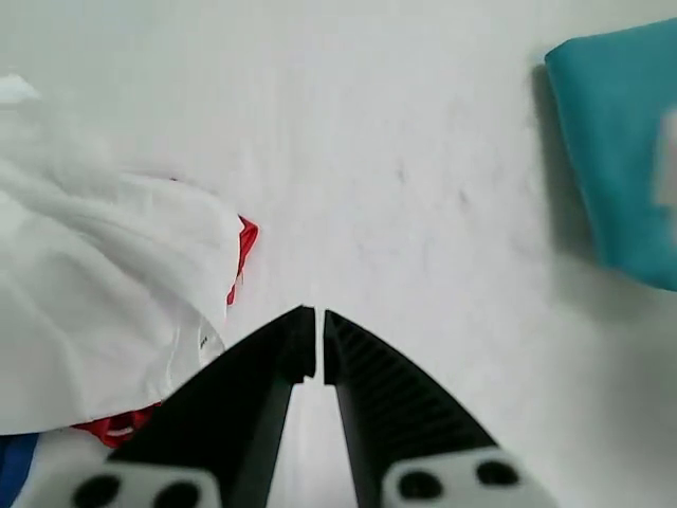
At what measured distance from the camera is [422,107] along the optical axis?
0.885ft

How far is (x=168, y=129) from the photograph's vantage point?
0.957 feet

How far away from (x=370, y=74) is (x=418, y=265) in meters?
0.113

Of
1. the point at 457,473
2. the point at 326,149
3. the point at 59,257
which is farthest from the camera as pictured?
the point at 326,149

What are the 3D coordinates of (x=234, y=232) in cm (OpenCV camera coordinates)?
(-5.3, -1.1, 24.4)

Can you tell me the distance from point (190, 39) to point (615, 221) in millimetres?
262

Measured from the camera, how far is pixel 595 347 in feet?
0.808

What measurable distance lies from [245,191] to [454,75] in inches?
5.33

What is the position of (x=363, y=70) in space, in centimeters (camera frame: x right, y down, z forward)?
(1.5, -10.6, 27.7)

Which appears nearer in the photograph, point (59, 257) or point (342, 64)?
point (59, 257)

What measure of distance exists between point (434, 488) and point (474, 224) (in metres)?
0.202

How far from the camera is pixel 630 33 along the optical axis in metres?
0.248

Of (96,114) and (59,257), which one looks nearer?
(59,257)

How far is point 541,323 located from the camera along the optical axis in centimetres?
25.1

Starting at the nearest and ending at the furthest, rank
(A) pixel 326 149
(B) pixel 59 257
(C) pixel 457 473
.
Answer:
(C) pixel 457 473
(B) pixel 59 257
(A) pixel 326 149

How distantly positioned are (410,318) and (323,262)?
0.058 meters

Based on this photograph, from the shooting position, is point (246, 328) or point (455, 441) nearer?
point (455, 441)

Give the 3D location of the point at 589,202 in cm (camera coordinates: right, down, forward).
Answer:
(12.8, -2.6, 24.4)

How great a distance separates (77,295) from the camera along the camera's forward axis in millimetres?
236

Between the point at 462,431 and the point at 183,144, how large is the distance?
253 mm

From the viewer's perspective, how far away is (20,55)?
313 mm

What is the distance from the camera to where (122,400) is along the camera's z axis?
0.243m

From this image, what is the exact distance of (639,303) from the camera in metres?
0.245
